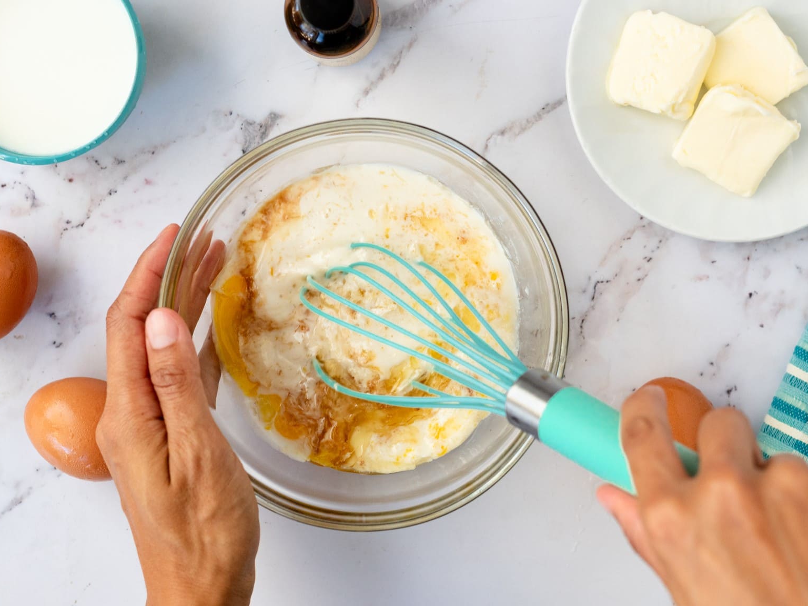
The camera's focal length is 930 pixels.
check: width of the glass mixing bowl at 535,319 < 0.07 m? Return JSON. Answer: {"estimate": false}
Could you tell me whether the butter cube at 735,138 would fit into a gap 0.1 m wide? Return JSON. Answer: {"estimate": true}
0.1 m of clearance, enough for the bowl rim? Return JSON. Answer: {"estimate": false}
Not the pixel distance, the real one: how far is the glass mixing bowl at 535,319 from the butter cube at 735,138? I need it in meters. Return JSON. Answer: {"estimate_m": 0.121}
